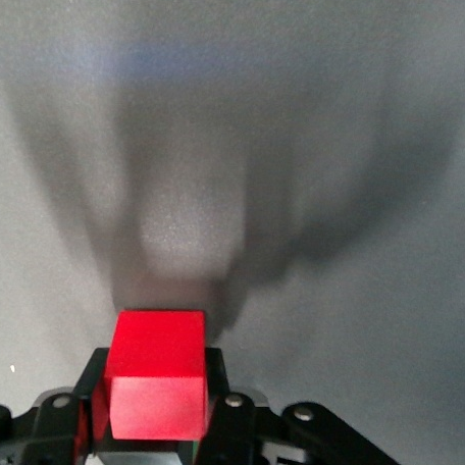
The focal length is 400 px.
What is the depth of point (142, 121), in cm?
12.0
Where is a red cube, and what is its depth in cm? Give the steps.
Position in the image: (155, 372)
Opposite edges: (155, 311), (155, 438)
Span in pixels = 438 - 311 = 127 px
Real span ≈ 4.4 cm
Distance from the camera = focal length × real span / span in pixels = 400 × 4.4 / 127 = 13.9 cm
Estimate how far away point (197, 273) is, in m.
0.150
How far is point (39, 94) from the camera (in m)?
0.117
